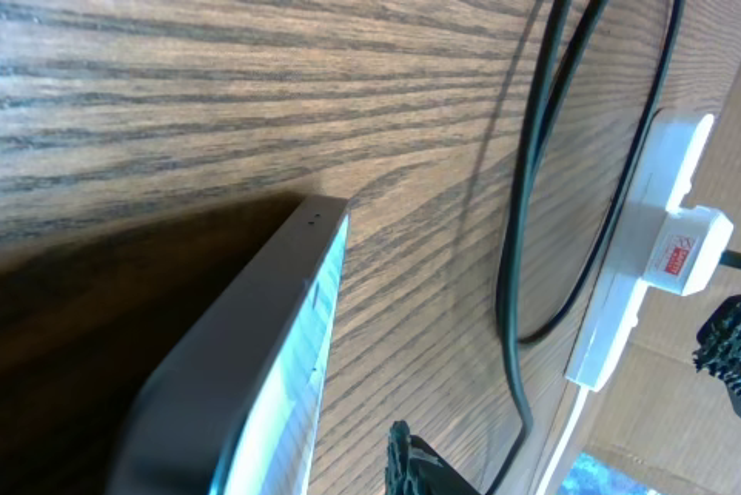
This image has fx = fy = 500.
Quick check: fingertips to the white adapter at (666, 249), along the approach axis, how far?
0.219 m
Left or right: which way must the jaws travel to line up with the white adapter at (666, 249)?
right
